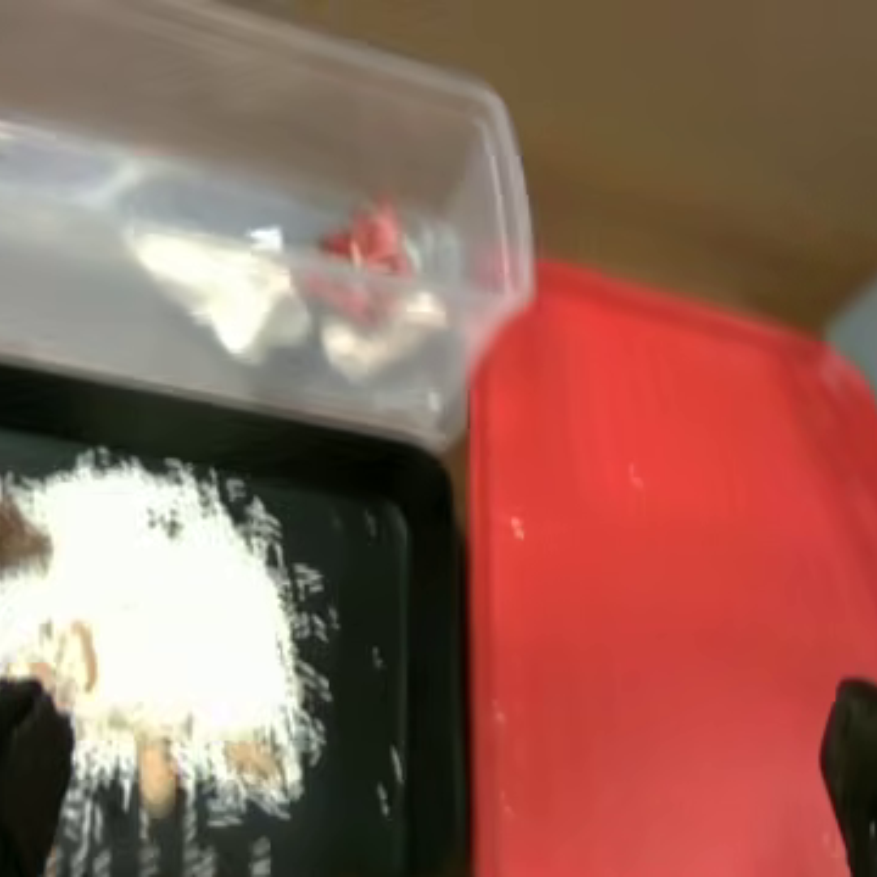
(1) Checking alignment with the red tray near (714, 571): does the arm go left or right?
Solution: Going by the photo, right.
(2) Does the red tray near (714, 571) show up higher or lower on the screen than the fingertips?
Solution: In the image, the red tray near (714, 571) appears higher than the fingertips.
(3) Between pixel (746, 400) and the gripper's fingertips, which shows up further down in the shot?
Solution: The gripper's fingertips are further down in the shot.
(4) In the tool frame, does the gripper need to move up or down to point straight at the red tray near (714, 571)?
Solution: Go down.
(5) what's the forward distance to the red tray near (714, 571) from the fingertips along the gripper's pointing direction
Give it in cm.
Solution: About 27.5 cm.
